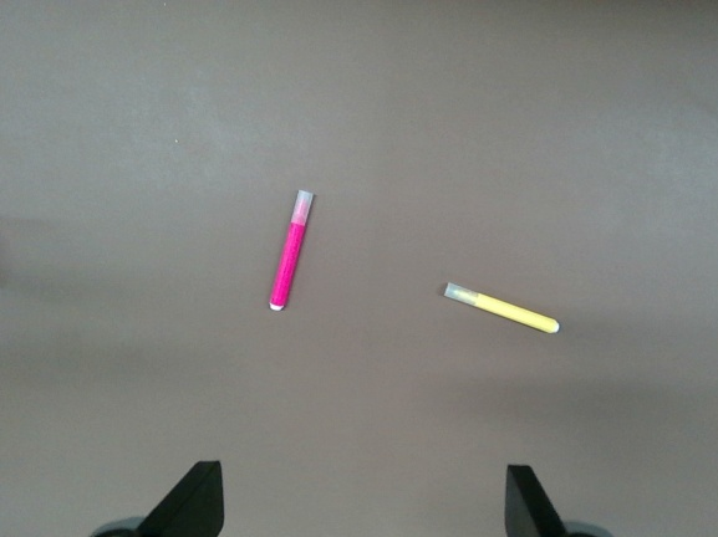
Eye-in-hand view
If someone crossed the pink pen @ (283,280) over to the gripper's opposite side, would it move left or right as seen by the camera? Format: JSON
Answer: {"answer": "right"}
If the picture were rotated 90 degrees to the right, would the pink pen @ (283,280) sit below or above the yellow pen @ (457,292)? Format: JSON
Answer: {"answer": "above"}
